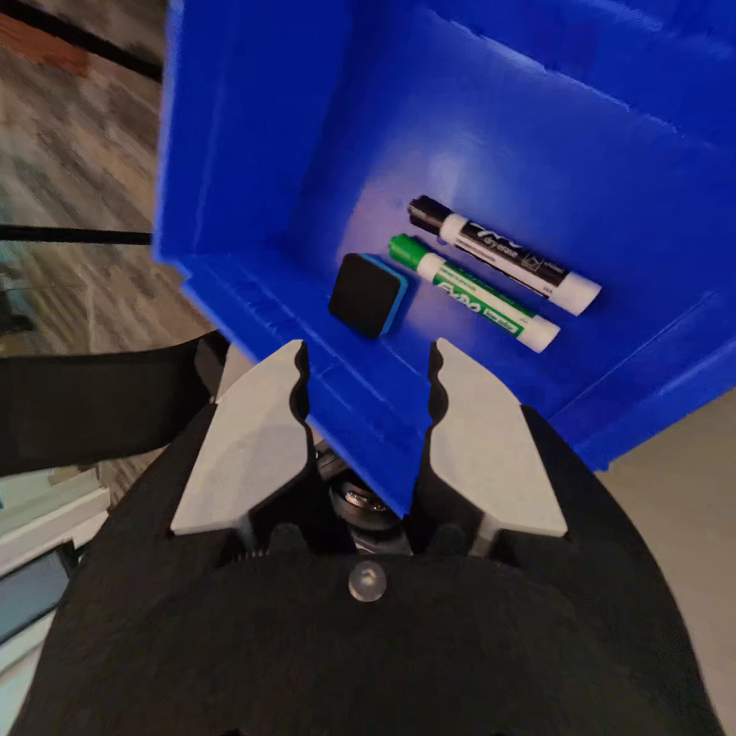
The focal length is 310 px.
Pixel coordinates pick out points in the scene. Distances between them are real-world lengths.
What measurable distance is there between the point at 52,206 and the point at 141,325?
1.297 meters

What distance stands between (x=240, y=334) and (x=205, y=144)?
11.9 centimetres

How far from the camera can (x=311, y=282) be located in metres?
0.276

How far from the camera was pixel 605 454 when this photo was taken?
5.91 inches

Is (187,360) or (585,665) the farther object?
(187,360)

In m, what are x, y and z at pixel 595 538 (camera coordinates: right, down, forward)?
(0.043, 0.032, 0.058)

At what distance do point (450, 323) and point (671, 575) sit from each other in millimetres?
212

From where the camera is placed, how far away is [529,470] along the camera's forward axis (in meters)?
0.071

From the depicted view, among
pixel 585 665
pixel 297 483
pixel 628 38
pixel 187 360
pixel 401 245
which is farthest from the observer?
pixel 187 360

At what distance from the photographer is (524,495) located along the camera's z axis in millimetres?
66

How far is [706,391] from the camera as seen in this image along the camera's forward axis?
0.126m

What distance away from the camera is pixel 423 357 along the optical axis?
0.241m

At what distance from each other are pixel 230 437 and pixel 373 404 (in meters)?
0.131

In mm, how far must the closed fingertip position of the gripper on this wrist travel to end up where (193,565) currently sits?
104

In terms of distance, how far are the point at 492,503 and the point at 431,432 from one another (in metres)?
0.022

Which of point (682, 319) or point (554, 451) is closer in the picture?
point (554, 451)

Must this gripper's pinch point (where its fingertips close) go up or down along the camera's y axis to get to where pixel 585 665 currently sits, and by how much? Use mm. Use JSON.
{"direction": "down", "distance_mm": 50}

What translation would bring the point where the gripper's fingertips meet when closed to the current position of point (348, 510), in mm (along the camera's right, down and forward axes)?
(-24, 175, 215)

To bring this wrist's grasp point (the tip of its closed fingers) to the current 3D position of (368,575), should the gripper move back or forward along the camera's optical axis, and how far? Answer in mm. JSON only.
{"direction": "back", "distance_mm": 92}

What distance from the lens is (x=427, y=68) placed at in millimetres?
185

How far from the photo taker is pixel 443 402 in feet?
0.310

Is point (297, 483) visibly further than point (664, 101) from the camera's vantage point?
No

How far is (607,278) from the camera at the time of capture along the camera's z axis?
0.168m

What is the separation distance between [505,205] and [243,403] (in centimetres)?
18.6

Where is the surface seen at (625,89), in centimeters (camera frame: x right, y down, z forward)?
(11.5, -12.5, 13.8)

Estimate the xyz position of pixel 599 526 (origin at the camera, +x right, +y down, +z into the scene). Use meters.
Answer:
(0.045, 0.031, 0.060)

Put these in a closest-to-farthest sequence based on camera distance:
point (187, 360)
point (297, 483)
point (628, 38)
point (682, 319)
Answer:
point (297, 483) < point (628, 38) < point (682, 319) < point (187, 360)
